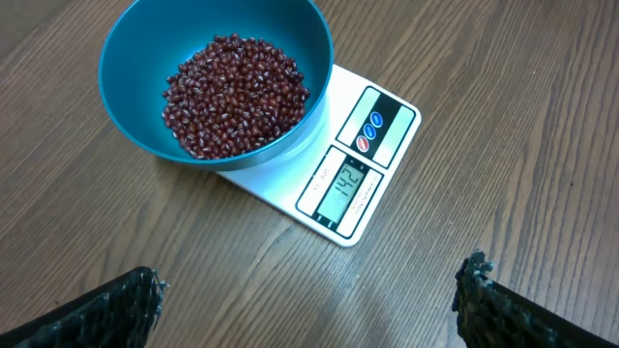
Question: How far should you strafe to line up with the bowl seen at x=131, y=106, in cm? Just the number. Count right as positive.
Answer: -13.7

Question: Left or right of the gripper: the scale seen at x=382, y=122?
Answer: right

Question: What depth does the camera see the display seen at x=339, y=184 at, in cm? Just the number.
Answer: 27.8

Question: Determine the axial distance between the fingertips and the bowl seen at x=131, y=106. Give it in cm. Just the number.
Answer: 16.5

Question: From the gripper's perspective, how far above or below its aim is the bowl seen at x=131, y=106, in cm? Just the number. Count down as positive.
Answer: -1.4

Question: How much left-right adjustment before the fingers are lined up with the display seen at x=339, y=184, in cm? Just the number. Count right as positive.
Answer: 2.6

